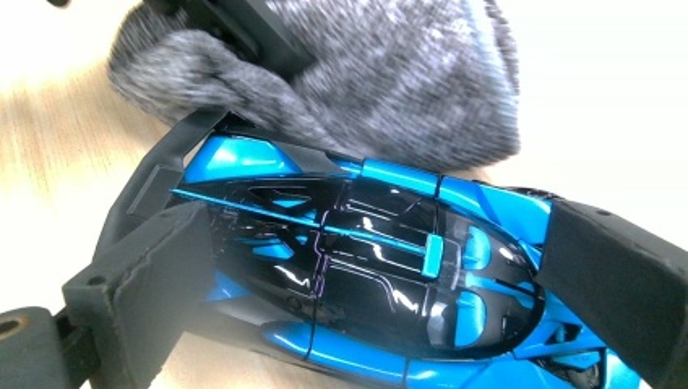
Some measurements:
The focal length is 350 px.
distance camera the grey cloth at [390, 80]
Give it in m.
0.115 m
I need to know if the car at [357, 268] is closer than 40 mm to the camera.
nope
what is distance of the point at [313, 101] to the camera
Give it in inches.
4.8 in
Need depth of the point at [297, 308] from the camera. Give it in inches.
3.7 in
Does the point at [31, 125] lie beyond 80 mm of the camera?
yep
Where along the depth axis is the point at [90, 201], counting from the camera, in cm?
13.8 cm
